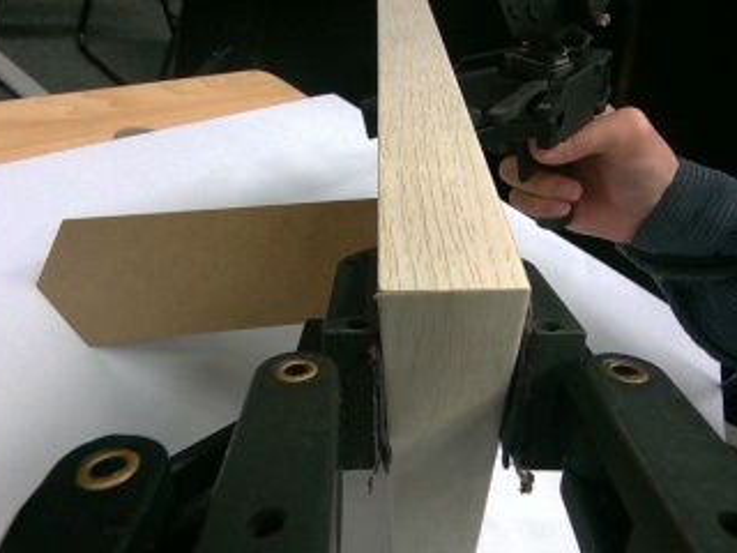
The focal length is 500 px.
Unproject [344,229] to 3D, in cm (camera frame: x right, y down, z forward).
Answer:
(-1.1, -2.3, 24.3)

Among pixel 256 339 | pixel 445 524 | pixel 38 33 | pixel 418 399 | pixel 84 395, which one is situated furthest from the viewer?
pixel 38 33

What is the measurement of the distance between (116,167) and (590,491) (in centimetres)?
36.9

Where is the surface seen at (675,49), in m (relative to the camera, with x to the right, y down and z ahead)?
(0.570, -0.421, 0.901)

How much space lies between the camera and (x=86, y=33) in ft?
6.20

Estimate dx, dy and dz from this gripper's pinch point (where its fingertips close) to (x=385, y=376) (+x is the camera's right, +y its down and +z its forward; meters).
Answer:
(-0.011, 0.008, -0.034)

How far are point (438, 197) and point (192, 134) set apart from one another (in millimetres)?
383

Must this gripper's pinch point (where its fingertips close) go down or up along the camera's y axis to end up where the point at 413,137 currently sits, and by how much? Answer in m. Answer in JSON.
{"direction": "up", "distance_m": 0.039}

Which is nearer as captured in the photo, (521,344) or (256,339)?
(521,344)

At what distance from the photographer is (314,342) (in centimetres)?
8.9

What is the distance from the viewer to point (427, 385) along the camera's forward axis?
0.261ft

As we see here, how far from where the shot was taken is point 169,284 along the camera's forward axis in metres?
0.25

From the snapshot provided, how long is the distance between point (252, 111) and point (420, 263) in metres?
0.47

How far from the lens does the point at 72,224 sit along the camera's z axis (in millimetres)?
251

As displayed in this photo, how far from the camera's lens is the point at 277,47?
1456mm

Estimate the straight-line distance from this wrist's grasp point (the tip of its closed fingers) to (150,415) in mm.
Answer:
173

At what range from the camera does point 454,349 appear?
76 millimetres

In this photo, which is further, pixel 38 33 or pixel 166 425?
pixel 38 33

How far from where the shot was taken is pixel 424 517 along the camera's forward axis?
0.10 meters

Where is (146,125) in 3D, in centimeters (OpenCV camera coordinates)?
(-19.4, -13.2, 44.2)

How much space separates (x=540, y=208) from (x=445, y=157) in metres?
0.23

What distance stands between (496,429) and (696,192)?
27.2cm

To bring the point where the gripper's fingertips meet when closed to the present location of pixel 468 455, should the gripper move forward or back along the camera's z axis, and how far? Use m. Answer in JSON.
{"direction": "back", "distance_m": 0.024}

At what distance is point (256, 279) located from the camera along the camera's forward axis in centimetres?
24.4

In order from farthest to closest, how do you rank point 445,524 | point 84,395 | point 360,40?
point 360,40 → point 84,395 → point 445,524

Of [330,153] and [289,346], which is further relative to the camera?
[330,153]

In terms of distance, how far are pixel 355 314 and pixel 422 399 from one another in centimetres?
1.8
